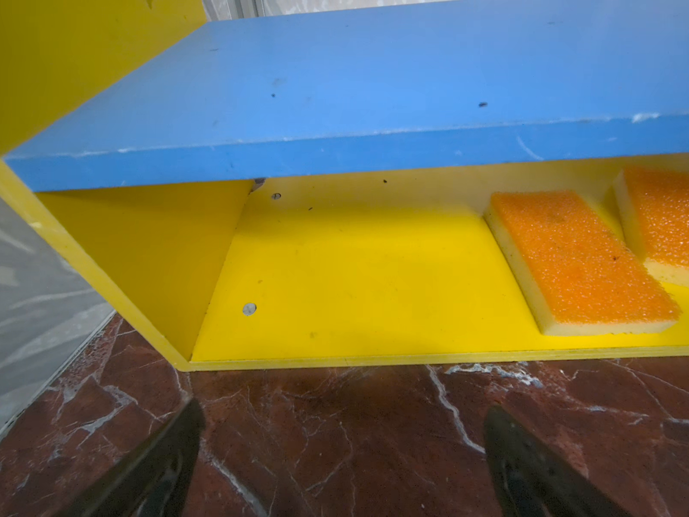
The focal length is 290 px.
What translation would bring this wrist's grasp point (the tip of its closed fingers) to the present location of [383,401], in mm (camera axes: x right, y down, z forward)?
(25, 29, 78)

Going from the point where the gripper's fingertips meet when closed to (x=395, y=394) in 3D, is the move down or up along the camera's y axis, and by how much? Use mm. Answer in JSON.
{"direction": "down", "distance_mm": 26}

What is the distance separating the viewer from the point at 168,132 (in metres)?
0.096

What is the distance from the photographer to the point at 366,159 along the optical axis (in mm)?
90

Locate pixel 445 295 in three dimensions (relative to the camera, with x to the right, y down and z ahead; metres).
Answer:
(0.071, 0.024, 0.205)

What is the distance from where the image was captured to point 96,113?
111 millimetres

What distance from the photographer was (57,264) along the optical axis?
238 millimetres

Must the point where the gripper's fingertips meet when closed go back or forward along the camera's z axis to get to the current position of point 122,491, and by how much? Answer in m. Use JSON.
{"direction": "back", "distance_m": 0.031}

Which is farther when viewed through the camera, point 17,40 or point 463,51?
point 463,51

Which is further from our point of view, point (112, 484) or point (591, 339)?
point (591, 339)

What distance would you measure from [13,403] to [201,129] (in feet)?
0.755

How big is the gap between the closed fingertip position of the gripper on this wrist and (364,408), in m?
0.084

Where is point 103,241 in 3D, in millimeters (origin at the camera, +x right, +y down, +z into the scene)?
(-106, -7, 125)

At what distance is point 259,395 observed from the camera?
179 millimetres

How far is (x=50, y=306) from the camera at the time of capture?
0.773ft

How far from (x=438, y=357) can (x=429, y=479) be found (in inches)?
2.34

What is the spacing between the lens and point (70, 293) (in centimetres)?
24.8

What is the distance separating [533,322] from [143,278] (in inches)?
9.12

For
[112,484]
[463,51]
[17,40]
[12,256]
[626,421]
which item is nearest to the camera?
[112,484]

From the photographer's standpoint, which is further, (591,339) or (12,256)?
(12,256)

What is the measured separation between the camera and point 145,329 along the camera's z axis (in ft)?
0.508

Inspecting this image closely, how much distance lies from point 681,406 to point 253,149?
252mm

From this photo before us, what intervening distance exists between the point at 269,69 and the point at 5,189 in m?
0.107

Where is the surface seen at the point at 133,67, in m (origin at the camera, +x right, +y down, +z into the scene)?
(-0.107, -0.091, 0.145)

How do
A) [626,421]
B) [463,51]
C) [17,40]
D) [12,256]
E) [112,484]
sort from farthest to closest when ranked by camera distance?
[12,256]
[626,421]
[463,51]
[17,40]
[112,484]

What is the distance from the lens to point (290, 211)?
0.904ft

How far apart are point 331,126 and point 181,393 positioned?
0.589 feet
